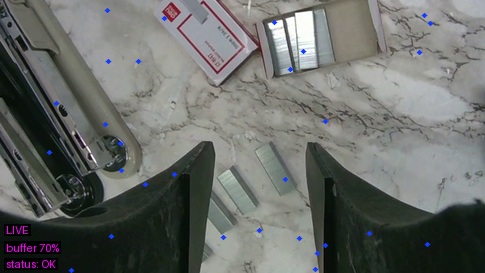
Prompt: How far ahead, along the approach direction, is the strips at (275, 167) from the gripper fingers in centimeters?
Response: 3.5 cm

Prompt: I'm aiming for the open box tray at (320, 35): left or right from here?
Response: right

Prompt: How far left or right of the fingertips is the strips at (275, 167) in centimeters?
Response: right by 0.7 cm

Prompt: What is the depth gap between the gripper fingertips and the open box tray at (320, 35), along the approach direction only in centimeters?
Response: 9.1 cm

